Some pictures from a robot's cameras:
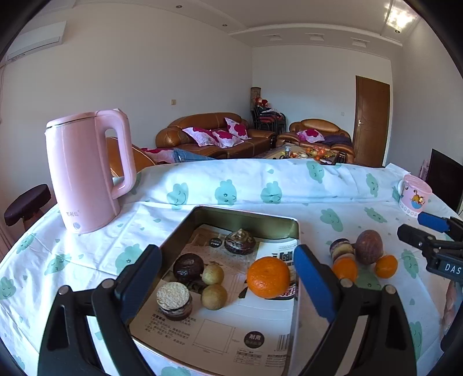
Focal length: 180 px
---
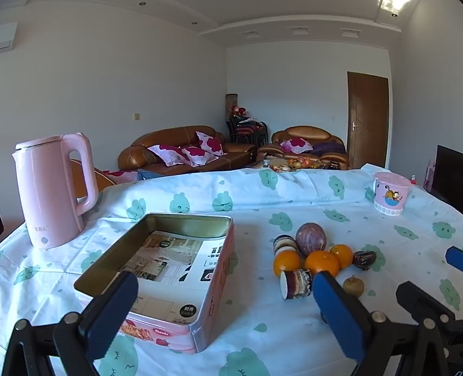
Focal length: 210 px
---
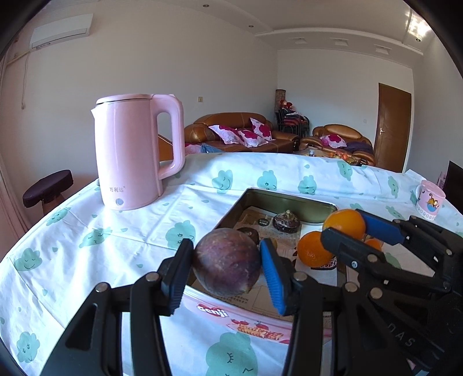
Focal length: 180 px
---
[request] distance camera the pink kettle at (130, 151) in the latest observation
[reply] The depth is 0.27 metres.
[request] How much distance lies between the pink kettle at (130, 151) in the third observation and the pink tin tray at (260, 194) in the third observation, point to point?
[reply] Close to 0.24 metres.
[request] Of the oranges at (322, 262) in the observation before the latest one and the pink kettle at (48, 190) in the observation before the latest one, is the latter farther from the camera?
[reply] Yes.
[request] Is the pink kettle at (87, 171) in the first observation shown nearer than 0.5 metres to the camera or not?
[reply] Yes.
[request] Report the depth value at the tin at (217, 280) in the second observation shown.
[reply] The tin at (217, 280) in the second observation shown sits about 0.20 metres away.
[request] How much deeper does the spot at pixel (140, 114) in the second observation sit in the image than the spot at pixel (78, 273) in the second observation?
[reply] Around 2.30 metres deeper.
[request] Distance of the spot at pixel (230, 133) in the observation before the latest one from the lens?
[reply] About 4.09 metres.
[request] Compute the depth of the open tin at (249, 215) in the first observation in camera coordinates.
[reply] 0.24 metres, roughly.
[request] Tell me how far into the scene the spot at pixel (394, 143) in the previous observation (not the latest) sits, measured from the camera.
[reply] Estimated at 3.13 metres.
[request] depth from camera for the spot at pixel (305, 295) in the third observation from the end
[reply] About 0.16 metres.
